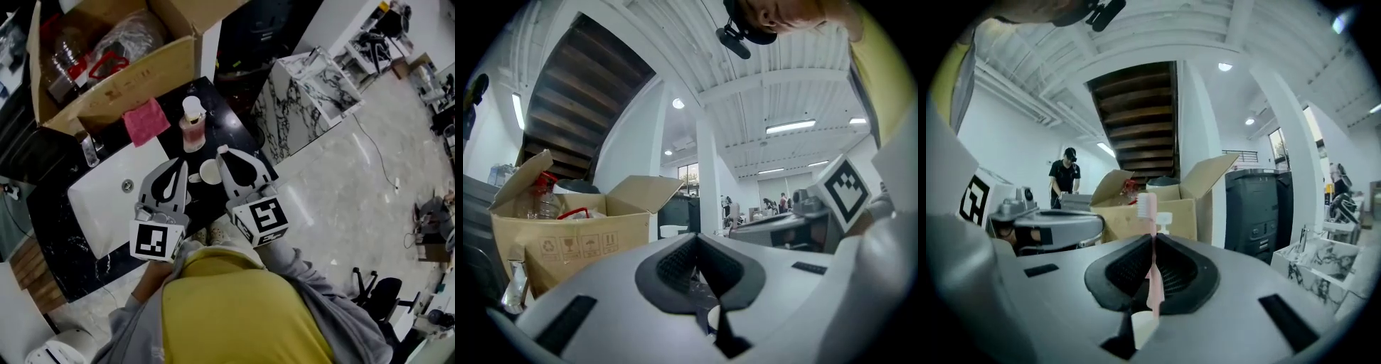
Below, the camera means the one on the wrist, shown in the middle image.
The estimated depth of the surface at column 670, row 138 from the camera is 547 centimeters.
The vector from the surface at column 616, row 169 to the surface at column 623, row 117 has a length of 103 centimeters.
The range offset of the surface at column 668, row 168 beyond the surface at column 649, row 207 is 745 centimeters.
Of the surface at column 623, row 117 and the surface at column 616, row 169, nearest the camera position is the surface at column 616, row 169.
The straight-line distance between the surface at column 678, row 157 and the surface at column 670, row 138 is 202 centimeters.
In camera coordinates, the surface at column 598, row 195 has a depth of 62 centimeters.
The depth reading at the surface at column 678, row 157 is 738 centimeters.
